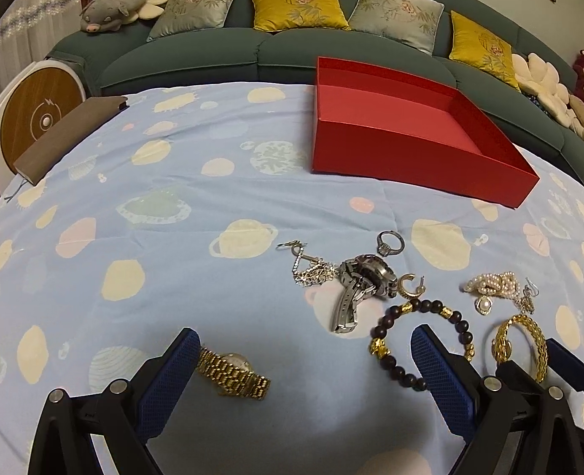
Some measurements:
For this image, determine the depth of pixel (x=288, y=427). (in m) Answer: around 0.102 m
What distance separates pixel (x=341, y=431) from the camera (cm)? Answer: around 10.0 cm
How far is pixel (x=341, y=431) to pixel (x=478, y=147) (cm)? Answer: around 37.5 cm
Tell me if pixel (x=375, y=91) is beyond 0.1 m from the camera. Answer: yep
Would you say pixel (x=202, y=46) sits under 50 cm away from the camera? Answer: nope
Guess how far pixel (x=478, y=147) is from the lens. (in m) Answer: around 0.284 m
